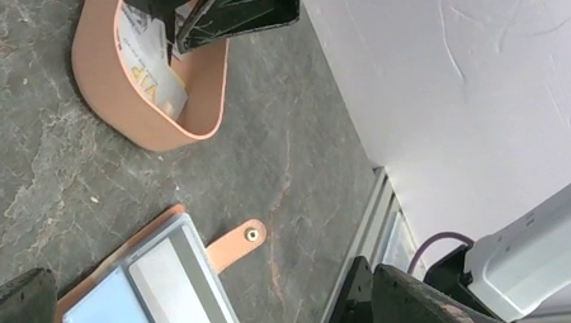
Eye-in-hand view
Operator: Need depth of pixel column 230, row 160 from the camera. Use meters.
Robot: about 0.451 meters
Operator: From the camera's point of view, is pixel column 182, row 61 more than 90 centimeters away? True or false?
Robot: false
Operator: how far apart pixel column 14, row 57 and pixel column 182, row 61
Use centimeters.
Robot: about 13.8 centimeters
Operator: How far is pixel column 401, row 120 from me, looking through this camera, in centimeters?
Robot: about 77.2 centimeters
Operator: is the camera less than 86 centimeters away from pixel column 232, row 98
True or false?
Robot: true
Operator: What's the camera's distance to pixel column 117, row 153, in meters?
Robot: about 0.333 meters
